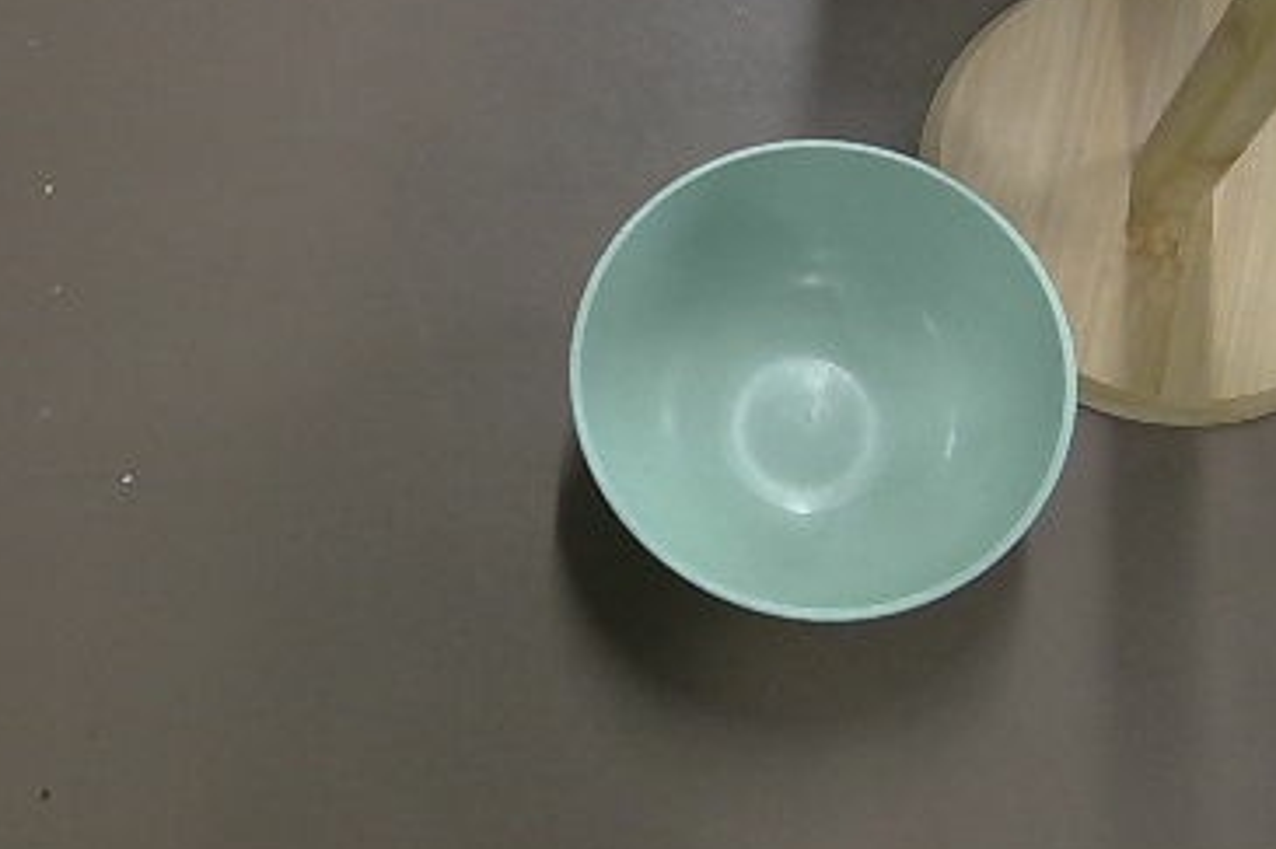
For the wooden stand at (1179, 127) to get to the green bowl at (819, 354), it must be dragged across the image to the left.
The vertical direction in the picture that takes the green bowl at (819, 354) to the wooden stand at (1179, 127) is up.
